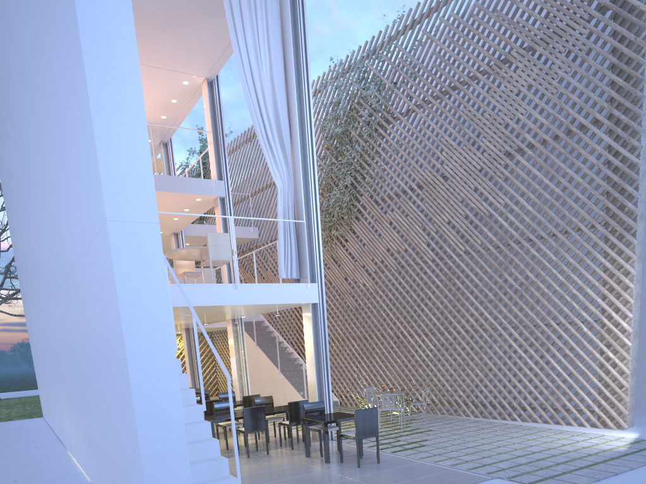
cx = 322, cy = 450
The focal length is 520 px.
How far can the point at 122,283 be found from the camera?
195 centimetres

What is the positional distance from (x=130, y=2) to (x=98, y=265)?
36.2 inches

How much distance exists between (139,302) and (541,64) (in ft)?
14.3

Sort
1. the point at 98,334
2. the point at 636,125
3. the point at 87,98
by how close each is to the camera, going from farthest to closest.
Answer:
1. the point at 636,125
2. the point at 98,334
3. the point at 87,98

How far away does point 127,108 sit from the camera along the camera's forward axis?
1880 mm

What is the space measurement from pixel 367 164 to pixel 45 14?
4483 mm

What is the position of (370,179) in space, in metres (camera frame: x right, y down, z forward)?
(0.56, -3.16, 6.06)

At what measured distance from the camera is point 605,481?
3.00 metres

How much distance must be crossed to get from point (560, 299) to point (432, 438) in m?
1.69

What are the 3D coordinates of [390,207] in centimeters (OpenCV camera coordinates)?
(102, -365, 779)

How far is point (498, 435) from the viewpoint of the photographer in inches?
177

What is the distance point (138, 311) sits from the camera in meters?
2.00

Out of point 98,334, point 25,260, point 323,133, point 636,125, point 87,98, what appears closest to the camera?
point 87,98

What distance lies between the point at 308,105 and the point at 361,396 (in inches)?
138

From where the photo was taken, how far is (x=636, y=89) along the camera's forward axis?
3.88 m

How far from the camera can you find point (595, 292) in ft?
17.6

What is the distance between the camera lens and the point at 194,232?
7.66 meters

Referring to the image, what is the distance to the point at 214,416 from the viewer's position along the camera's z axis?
4511 mm

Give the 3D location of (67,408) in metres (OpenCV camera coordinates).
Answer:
(-2.21, -0.37, 4.49)

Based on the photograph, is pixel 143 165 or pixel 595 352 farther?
pixel 595 352

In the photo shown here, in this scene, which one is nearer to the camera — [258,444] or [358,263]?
[258,444]

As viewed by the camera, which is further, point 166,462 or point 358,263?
point 358,263

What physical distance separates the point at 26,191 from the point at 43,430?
3.47m
